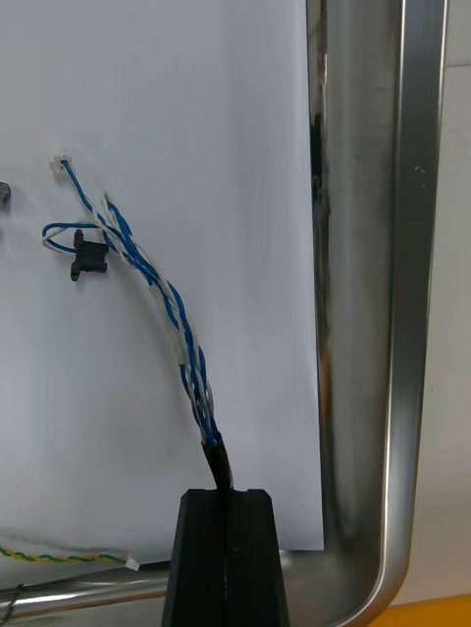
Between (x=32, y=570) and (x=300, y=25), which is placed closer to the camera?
(x=300, y=25)

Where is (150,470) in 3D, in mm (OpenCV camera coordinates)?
(-29, 60, 147)

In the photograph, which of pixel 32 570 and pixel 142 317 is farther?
pixel 32 570

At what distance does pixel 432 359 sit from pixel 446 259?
0.04 metres

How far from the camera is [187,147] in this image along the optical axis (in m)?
0.11

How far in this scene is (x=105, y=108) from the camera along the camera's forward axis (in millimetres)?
109

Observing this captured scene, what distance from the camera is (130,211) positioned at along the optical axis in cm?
11.8

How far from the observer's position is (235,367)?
13.8 cm

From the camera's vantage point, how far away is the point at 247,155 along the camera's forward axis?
11.7cm

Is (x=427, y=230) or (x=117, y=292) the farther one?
(x=117, y=292)

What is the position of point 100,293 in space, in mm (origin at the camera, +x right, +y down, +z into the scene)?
(-41, -6, 125)

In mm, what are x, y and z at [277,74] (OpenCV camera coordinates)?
(15, -69, 111)

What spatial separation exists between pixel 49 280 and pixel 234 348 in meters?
0.06

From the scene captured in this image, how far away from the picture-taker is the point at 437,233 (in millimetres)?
133

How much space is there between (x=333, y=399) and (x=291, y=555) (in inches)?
2.90

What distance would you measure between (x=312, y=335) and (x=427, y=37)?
0.09m

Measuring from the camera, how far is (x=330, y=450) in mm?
148

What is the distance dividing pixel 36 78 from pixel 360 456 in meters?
0.15

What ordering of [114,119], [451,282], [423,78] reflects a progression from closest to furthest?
[423,78] → [114,119] → [451,282]

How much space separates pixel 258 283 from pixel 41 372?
0.08 m

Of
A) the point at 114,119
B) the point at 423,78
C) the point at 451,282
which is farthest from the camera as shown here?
the point at 451,282

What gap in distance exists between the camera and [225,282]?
0.13 metres

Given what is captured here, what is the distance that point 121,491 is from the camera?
148 mm
